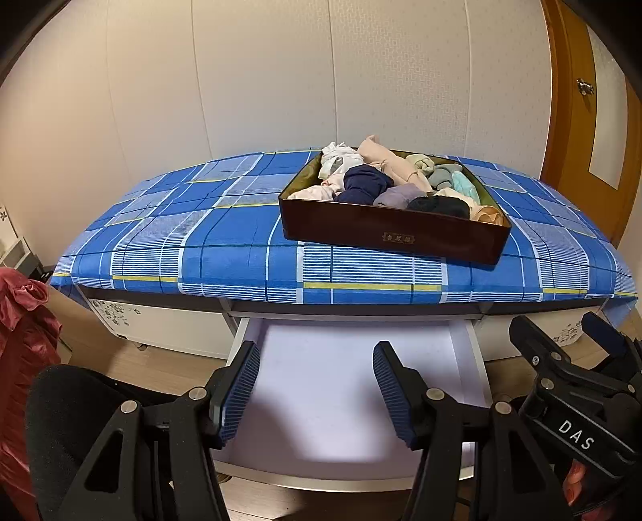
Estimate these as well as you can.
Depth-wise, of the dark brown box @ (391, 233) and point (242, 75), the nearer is the dark brown box @ (391, 233).
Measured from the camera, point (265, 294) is 0.300 metres away.
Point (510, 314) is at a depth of 0.387 metres.
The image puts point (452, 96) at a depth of 0.462 metres.
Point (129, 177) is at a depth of 0.703 metres.
